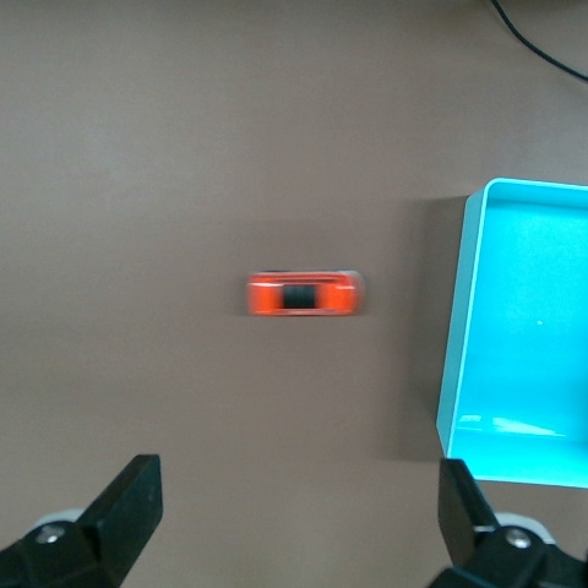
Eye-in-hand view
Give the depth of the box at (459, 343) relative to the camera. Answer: I'd say 20.3 in.
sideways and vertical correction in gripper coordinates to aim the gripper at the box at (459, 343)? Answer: It's 5.9 in to the right and 1.3 in down in the gripper's frame.
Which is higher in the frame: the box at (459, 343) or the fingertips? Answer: The box at (459, 343) is higher in the frame.
